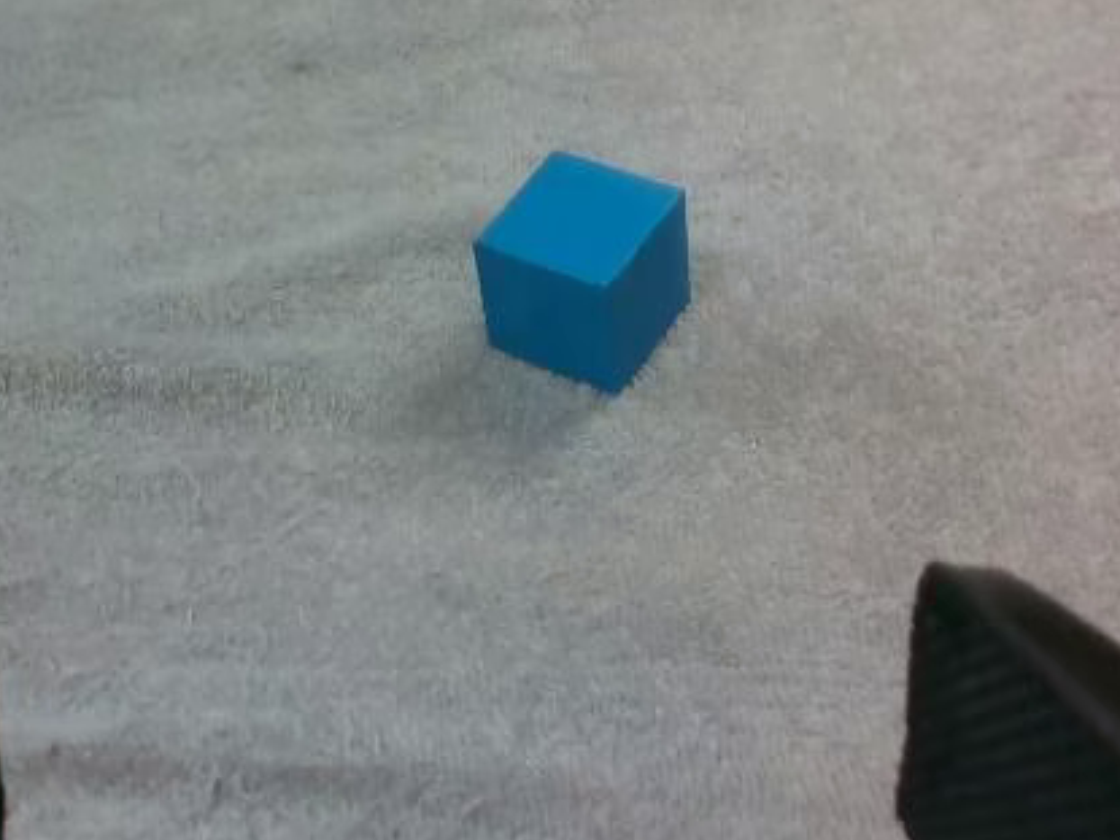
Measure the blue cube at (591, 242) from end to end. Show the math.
Actual size ~ 5.6 cm
Opposite edges: (546, 369), (619, 168)
Size in the image = sqrt((619 - 546)**2 + (369 - 168)**2) = 214 px
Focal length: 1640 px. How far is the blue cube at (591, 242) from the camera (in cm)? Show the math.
Depth = focal length * actual size / size in the image = 1640 * 5.6 / 214 = 42.9 cm
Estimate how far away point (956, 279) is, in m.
0.436
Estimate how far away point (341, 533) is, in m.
0.416
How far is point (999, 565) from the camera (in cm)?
37.6
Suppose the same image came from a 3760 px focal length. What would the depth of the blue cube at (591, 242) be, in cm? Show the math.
Depth = focal length * actual size / size in the image = 3760 * 5.6 / 214 = 98.4 cm
